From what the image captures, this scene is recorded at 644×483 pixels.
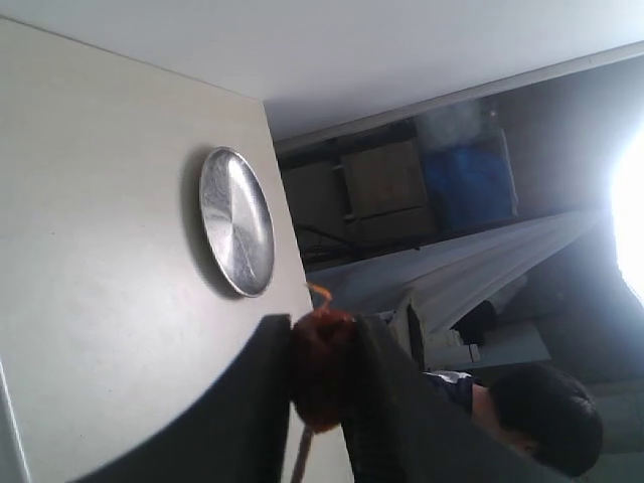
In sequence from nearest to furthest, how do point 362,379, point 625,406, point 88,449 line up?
1. point 362,379
2. point 88,449
3. point 625,406

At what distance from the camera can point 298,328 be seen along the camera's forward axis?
0.114m

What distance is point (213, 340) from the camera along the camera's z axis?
55.7 cm

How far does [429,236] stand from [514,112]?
155.6cm

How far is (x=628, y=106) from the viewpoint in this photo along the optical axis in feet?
10.728

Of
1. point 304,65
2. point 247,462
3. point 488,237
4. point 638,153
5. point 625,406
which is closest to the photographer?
point 247,462

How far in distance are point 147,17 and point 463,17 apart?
0.461m

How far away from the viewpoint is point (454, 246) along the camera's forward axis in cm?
228.6

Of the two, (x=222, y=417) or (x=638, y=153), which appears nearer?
(x=222, y=417)

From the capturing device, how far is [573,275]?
324.5 centimetres

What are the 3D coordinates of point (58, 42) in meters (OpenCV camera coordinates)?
(-0.225, -0.152, 0.431)

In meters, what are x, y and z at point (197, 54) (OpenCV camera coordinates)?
(-0.143, -0.191, 0.580)

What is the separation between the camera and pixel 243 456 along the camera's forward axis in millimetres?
63

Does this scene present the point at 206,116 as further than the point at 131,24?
Yes

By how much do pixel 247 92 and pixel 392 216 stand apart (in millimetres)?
2864

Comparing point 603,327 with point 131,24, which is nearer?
point 131,24

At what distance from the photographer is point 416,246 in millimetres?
2403

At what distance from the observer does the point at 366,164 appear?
3.644 meters

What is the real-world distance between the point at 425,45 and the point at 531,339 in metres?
2.921

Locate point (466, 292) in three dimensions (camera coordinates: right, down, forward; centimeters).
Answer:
(65.1, 32.8, 221.3)

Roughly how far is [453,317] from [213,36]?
190.0 cm

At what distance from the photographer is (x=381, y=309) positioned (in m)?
2.252

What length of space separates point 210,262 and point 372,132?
6.222 feet
